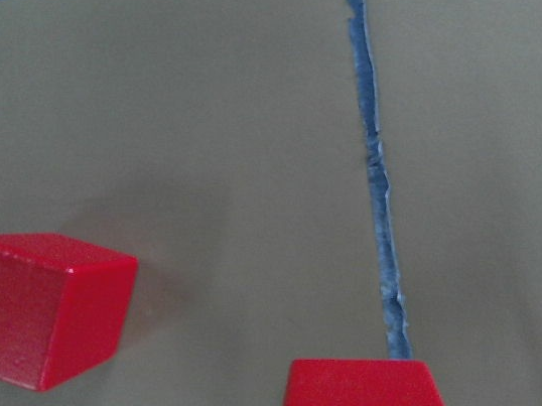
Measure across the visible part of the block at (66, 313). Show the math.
Real span ~ 6.5 cm
Opposite edges: (66, 237), (66, 379)
Span in pixels = 379 - 237 = 142 px
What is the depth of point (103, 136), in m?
0.229
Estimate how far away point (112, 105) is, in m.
0.230
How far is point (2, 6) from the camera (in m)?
0.240
